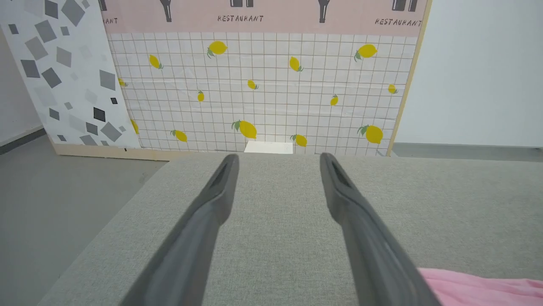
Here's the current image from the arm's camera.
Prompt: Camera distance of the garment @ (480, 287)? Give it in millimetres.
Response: 205

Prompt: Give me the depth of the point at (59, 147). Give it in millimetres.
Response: 1062

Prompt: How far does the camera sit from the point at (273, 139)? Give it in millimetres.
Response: 940

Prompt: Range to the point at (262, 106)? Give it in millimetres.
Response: 875

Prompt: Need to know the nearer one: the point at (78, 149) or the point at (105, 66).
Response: point at (105, 66)

